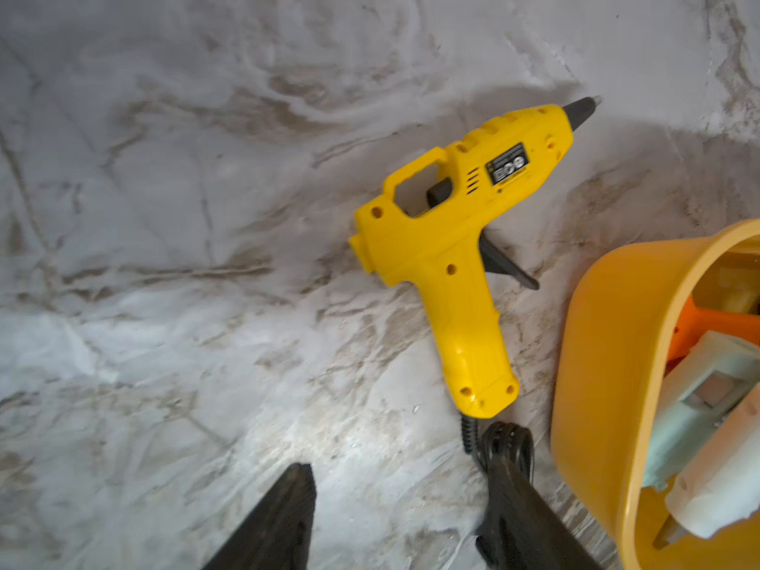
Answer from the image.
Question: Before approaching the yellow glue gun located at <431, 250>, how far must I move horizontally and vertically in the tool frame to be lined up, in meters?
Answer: right 0.012 meters, up 0.043 meters

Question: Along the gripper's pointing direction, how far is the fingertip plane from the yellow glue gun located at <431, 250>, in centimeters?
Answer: 6.6 centimeters

